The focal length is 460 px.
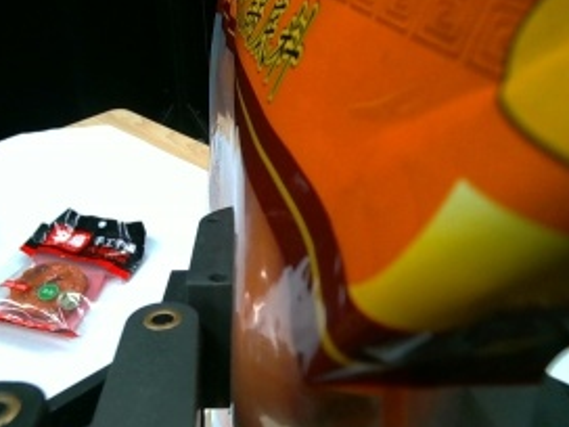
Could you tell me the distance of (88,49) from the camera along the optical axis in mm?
1375

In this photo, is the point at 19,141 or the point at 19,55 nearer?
the point at 19,141

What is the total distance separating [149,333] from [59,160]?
1.935 ft

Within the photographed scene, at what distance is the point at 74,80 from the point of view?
1.377 metres

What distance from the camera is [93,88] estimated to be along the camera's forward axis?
4.722ft

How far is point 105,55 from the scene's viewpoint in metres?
1.424

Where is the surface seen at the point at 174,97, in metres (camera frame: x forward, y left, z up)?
(1.630, 0.402, 0.424)

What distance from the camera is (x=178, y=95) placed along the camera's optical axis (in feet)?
5.283

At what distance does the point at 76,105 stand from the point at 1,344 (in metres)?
1.241

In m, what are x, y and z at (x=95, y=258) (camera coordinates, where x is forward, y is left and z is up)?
(0.414, 0.178, -0.042)

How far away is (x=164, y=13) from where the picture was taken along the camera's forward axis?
149.0 cm

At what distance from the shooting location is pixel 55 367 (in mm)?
333

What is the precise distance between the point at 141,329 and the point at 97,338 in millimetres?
325

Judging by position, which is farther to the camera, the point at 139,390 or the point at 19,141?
the point at 19,141

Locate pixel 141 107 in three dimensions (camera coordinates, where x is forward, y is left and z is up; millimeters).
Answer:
(1608, 521, 384)

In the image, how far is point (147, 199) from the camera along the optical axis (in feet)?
1.706

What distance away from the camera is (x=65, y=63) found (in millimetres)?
1334

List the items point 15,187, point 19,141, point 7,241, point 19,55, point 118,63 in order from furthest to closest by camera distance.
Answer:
point 118,63 → point 19,55 → point 19,141 → point 15,187 → point 7,241

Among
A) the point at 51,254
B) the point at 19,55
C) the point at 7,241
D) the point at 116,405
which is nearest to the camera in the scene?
the point at 116,405

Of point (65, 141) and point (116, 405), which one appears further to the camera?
point (65, 141)

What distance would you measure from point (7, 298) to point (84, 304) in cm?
6.3

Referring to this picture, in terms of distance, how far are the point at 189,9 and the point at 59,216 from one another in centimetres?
122.1

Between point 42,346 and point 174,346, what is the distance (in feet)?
1.121
